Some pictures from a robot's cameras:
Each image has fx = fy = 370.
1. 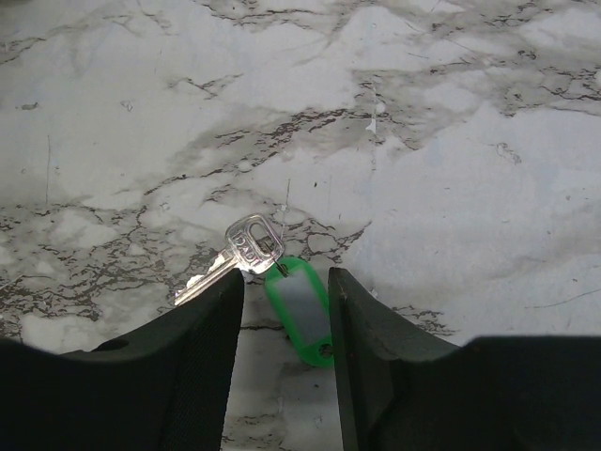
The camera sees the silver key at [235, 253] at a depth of 16 cm.
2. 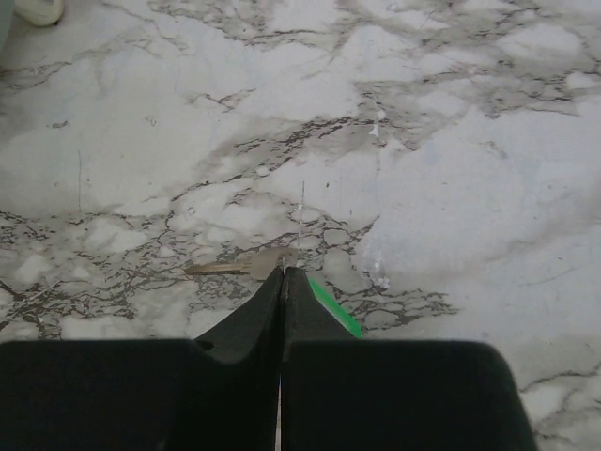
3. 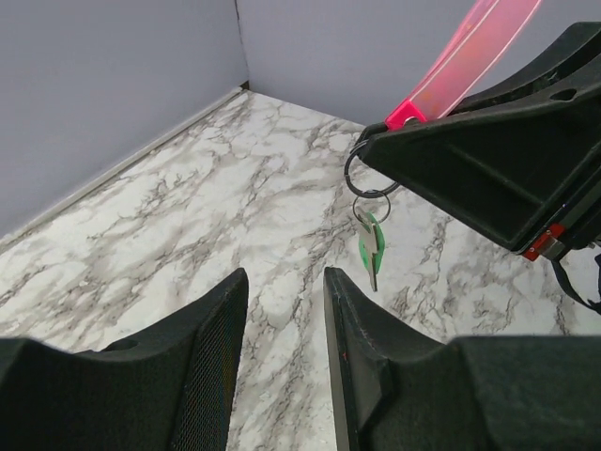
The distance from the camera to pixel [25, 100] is 50 cm.
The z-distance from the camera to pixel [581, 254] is 47 cm.
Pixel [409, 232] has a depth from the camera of 51 cm.
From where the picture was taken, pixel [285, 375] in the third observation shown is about 38 cm away.
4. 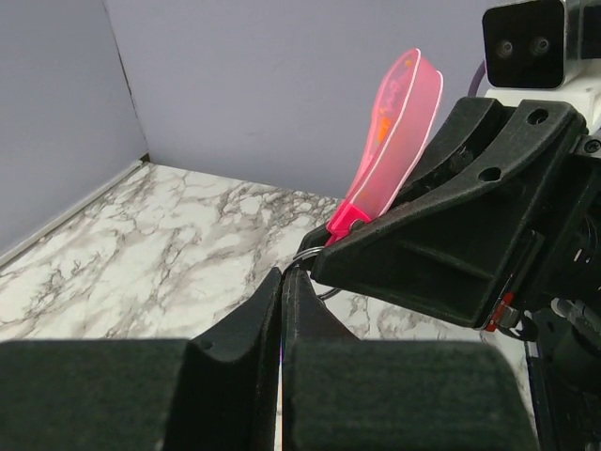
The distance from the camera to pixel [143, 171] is 76 cm.
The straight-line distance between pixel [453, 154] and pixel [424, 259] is 5 cm.
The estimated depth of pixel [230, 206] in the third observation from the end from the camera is 18 cm.
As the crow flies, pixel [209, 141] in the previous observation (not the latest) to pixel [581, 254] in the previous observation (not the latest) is 61 cm.
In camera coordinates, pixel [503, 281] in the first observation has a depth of 16 cm.
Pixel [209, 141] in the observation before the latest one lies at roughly 68 cm from the camera.
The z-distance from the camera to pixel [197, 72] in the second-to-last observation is 73 cm.
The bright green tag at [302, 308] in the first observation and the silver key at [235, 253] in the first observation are 4 cm apart.
